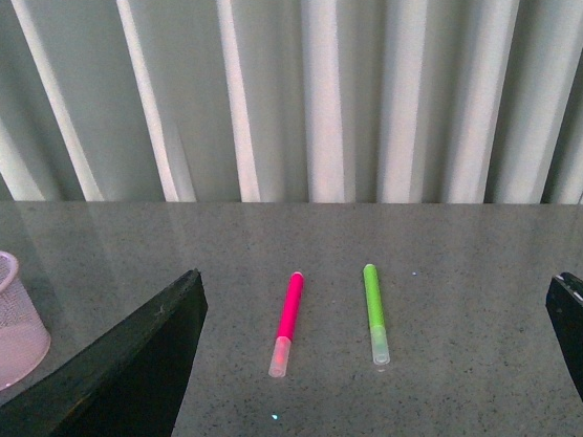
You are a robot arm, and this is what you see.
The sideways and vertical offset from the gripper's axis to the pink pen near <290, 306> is 5.7 centimeters left and 26.7 centimeters down.
